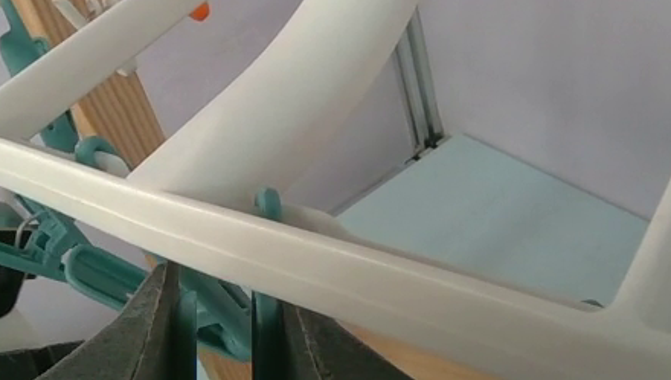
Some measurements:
Compute the depth of pixel (61,74) in camera coordinates. Tell me briefly. Its depth is about 19.6 cm.
What distance is pixel (372,226) from the camera at? Tell me briefly. Around 77.3 cm.
What's the camera depth reading for pixel (587,328)? Tell me briefly. 9.8 cm from the camera.
Which is nearest the camera out of pixel (421,46) and pixel (138,342)? Tell me briefly. Pixel (138,342) is the nearer one.
From where the camera stands, is pixel (144,115) or pixel (490,119) closer? Tell me briefly. The closer one is pixel (144,115).
what is distance between pixel (372,226) and pixel (144,115)
Tell me briefly. Somewhere around 42.5 cm.
Give me the direct distance from pixel (138,342) to pixel (421,46). Tell me briefly. I'd say 75.8 cm.
